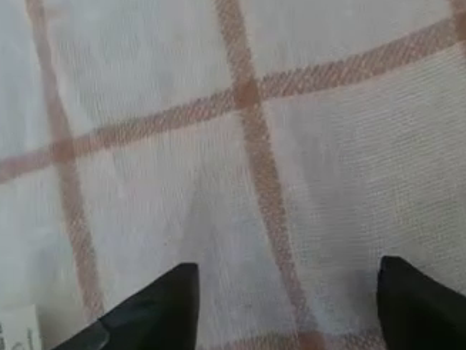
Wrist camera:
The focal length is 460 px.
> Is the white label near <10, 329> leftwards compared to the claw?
Yes
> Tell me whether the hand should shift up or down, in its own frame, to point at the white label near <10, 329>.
It's down.
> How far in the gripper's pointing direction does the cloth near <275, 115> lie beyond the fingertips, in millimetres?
Looks like 18 mm.
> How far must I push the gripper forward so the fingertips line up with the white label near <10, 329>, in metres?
Around 0.015 m to go.
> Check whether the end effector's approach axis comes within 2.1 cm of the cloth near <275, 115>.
No
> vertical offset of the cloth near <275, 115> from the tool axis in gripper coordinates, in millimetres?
Shift 37 mm up.
